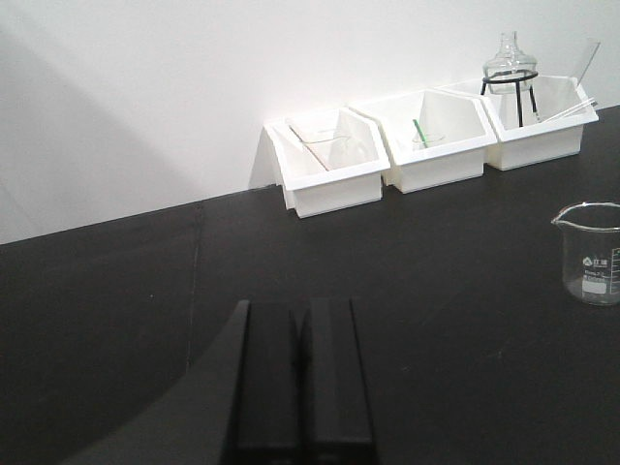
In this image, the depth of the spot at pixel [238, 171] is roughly 0.866m.
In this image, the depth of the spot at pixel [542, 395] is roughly 0.320m.
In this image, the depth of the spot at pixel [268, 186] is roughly 0.872m.
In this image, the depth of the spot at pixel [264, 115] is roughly 0.842m.
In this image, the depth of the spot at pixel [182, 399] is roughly 0.080m.
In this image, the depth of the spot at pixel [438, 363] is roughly 0.367m.
